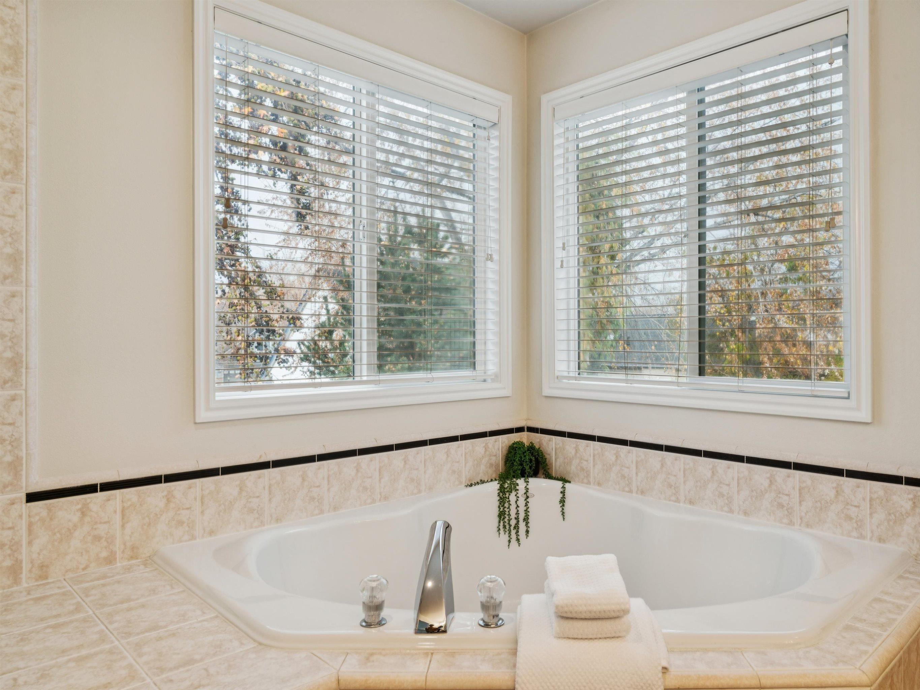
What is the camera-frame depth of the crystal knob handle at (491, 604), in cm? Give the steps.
Edge pixels: (491, 575), (491, 628)
Actual span across the view ≈ 11.0 cm
Span in the image = 628 - 575 = 53 px
Focal length ≈ 630 px
Distance from the camera = focal length * actual span / span in the image = 630 * 11.0 / 53 = 130.8 cm
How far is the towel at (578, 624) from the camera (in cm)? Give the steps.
Edge pixels: (545, 596), (630, 631)
Actual span across the view ≈ 18.6 cm
Span in the image = sqrt((630 - 545)^2 + (631 - 596)^2) = 92 px
Distance from the camera = focal length * actual span / span in the image = 630 * 18.6 / 92 = 127.4 cm
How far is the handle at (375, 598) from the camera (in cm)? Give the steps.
Edge pixels: (373, 574), (373, 627)
Actual span across the view ≈ 11.1 cm
Span in the image = 627 - 574 = 53 px
Distance from the camera = focal length * actual span / span in the image = 630 * 11.1 / 53 = 131.9 cm
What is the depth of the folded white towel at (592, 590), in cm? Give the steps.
Edge pixels: (547, 585), (624, 585)
Actual span across the view ≈ 15.8 cm
Span in the image = 624 - 547 = 77 px
Distance from the camera = focal length * actual span / span in the image = 630 * 15.8 / 77 = 129.3 cm
